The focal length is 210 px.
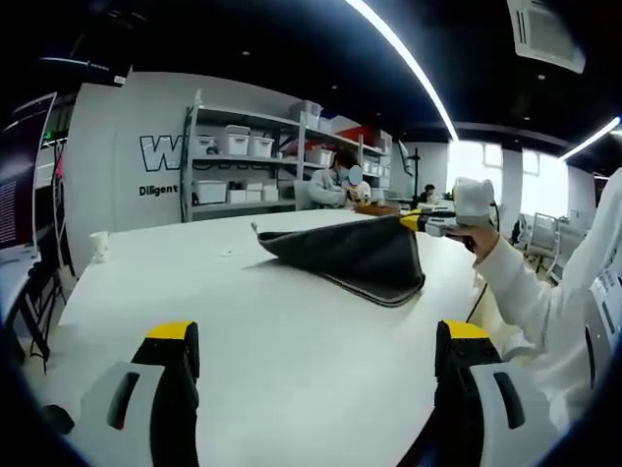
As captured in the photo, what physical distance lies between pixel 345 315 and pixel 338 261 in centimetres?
15.2

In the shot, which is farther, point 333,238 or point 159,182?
point 159,182

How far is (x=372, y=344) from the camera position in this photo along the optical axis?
0.801 feet

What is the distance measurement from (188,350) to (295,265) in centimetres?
43.4

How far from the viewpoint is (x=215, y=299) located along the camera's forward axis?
334 mm

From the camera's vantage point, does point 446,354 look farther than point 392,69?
No

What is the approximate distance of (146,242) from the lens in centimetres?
61.6

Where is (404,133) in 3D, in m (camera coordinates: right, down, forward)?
(2.766, -2.984, 5.228)

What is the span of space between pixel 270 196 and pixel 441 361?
9.643 feet

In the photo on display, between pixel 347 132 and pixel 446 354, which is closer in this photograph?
pixel 446 354

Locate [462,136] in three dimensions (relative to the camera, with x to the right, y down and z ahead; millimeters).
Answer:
(4376, -2827, 4353)

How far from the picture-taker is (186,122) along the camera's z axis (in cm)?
206.0

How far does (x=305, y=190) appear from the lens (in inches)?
77.76

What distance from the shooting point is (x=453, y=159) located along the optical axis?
15.813 feet

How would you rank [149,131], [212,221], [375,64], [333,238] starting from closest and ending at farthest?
[333,238], [212,221], [149,131], [375,64]

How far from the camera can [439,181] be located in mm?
5208

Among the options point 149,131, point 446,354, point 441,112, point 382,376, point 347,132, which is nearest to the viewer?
point 446,354

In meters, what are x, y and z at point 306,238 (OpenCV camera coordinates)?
(-0.011, 0.011, 0.455)

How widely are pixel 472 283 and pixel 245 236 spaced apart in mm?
767

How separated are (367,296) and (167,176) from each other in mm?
2692

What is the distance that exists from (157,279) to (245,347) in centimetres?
29.7

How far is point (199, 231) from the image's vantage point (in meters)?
0.824

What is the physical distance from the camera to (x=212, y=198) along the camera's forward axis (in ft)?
7.452
